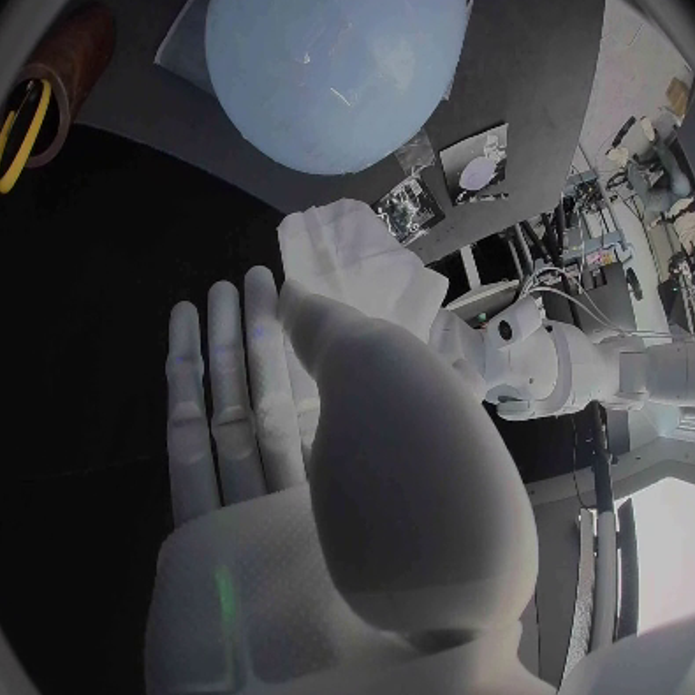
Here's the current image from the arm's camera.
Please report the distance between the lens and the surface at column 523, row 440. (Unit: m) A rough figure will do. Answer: 2.25
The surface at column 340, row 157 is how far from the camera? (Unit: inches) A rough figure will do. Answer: 5
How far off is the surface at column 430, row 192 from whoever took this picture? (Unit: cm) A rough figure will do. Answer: 44
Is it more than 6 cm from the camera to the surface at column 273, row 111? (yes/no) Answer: Yes.
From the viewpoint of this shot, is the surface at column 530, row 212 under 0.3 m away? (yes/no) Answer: No.
